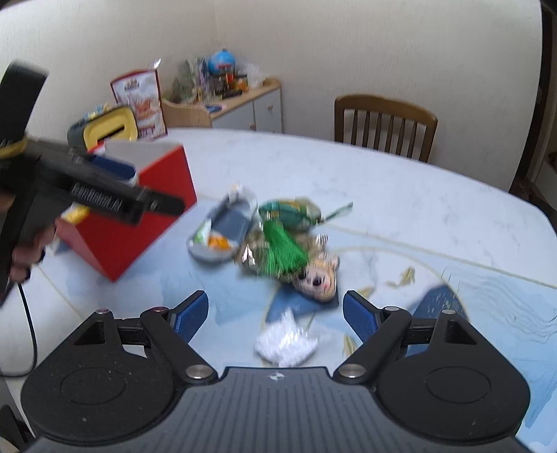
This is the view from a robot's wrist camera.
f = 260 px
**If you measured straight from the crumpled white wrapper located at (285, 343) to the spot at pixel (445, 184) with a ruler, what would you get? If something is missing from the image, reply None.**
Roughly 46.1 centimetres in a straight line.

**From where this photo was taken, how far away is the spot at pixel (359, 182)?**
The depth is 46.4 centimetres.

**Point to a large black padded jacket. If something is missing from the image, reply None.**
None

